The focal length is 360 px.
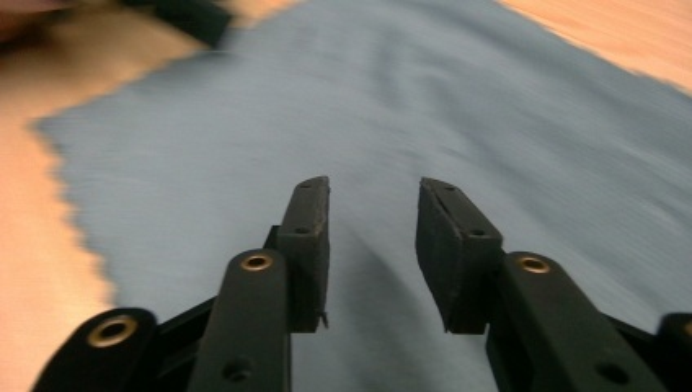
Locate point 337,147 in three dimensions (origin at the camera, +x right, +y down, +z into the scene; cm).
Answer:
(-0.3, -2.1, 15.4)

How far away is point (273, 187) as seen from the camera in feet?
0.471

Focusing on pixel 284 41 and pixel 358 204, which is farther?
pixel 284 41

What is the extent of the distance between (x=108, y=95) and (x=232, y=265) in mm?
155

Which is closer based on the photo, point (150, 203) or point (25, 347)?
point (25, 347)

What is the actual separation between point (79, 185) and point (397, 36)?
0.559 feet

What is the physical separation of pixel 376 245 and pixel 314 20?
0.478 feet

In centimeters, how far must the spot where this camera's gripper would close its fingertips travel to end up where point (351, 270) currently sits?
2.2

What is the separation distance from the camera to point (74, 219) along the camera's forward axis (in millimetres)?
136

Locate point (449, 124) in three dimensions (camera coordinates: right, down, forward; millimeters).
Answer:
(48, -33, 161)

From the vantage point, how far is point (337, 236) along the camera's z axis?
13.1 centimetres

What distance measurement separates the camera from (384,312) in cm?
11.7

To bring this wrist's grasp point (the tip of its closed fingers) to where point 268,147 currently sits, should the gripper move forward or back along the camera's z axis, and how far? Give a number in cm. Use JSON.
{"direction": "forward", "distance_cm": 4.2}

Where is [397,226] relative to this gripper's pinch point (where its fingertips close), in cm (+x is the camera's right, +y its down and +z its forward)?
(1.1, 0.3, 2.1)

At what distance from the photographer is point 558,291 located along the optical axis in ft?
0.202

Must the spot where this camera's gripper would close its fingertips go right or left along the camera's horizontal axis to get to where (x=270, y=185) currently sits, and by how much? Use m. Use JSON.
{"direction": "left", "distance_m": 0.039}

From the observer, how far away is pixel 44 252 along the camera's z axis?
13.0 centimetres

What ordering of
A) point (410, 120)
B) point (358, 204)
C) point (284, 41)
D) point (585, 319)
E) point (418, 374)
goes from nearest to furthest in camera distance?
point (585, 319), point (418, 374), point (358, 204), point (410, 120), point (284, 41)

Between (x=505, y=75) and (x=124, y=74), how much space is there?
0.195m

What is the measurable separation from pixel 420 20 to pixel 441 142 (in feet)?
0.305

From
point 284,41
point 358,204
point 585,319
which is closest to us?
point 585,319

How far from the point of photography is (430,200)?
92 mm

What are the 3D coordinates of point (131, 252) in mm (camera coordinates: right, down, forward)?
(-78, 20, 129)

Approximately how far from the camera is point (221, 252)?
0.128 meters

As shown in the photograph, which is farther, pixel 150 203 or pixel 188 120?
pixel 188 120

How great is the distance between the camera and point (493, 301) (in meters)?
0.072

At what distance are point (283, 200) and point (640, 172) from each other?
14.7 centimetres
